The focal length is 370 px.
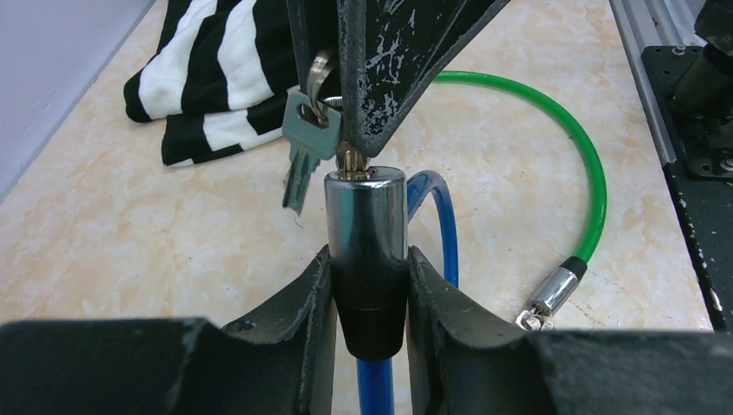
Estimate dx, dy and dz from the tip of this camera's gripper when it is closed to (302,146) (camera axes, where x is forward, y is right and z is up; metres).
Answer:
(-0.044, -0.020, 0.037)

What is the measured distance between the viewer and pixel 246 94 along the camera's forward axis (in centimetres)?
44.5

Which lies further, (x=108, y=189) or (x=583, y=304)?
(x=108, y=189)

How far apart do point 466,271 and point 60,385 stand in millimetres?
327

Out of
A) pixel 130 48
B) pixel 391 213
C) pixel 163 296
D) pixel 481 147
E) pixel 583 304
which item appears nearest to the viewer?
pixel 391 213

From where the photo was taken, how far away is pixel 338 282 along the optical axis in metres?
0.113

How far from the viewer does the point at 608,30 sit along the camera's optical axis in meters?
0.496

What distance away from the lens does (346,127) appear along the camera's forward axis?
9.9 centimetres

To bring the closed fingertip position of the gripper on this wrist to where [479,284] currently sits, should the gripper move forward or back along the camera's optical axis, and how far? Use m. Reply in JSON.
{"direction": "forward", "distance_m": 0.179}

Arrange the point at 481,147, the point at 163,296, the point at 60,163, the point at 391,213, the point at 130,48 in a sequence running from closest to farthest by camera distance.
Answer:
the point at 391,213 → the point at 163,296 → the point at 481,147 → the point at 60,163 → the point at 130,48

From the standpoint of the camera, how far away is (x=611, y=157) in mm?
389

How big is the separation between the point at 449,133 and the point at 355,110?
1.123 ft

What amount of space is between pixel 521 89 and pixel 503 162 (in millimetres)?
109

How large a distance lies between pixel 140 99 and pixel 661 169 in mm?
582

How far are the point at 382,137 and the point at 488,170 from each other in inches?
12.31

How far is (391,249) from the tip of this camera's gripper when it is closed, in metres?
0.041

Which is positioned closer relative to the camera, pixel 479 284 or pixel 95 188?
pixel 479 284

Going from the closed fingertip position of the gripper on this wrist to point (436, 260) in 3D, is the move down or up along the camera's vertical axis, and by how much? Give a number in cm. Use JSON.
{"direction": "down", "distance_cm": 2.9}

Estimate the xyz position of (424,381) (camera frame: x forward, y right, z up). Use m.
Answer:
(0.077, 0.011, -0.036)

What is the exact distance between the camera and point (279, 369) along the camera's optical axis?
0.049 metres

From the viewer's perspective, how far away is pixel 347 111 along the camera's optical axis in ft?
0.314

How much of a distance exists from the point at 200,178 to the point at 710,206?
514 millimetres

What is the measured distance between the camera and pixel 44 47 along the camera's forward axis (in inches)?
18.56

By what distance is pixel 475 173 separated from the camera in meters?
0.390

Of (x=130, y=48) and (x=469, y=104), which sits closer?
(x=469, y=104)

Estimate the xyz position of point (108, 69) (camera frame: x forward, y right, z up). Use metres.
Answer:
(0.522, -0.374, 0.195)

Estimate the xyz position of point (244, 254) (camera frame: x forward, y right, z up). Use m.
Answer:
(0.358, -0.123, -0.045)
